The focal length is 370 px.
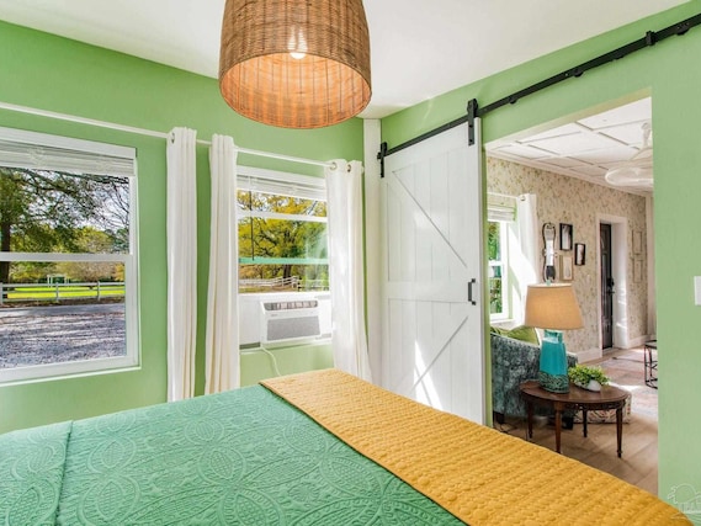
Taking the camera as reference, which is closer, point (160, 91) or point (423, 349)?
point (160, 91)

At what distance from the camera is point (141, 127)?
2311 mm

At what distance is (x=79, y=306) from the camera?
7.18 feet

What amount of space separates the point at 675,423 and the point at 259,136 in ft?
9.55

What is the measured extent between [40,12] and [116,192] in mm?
956

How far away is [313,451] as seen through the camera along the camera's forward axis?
111cm

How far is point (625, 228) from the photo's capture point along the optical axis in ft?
19.0

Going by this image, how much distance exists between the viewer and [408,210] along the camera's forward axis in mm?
3011

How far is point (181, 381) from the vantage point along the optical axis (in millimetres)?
2259

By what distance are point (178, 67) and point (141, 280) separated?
1414 mm

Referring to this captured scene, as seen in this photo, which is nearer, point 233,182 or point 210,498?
point 210,498

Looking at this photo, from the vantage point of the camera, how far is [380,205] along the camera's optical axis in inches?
130

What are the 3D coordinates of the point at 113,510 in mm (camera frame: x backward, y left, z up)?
(-829, 533, -558)

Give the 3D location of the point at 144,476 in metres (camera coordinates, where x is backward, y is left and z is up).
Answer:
(-0.97, 0.54, -0.56)

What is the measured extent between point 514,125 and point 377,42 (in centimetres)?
97

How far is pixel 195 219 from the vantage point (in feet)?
7.74

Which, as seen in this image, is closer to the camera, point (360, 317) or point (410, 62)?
point (410, 62)

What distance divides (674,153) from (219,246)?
8.06 feet

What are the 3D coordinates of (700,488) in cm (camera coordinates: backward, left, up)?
(-164, -151, -97)

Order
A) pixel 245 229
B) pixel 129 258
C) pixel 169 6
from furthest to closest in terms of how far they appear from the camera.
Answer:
pixel 245 229
pixel 129 258
pixel 169 6

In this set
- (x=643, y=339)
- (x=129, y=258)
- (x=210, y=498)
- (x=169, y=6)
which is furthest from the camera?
(x=643, y=339)

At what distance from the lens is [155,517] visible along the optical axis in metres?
0.81

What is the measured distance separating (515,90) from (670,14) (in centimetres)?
75
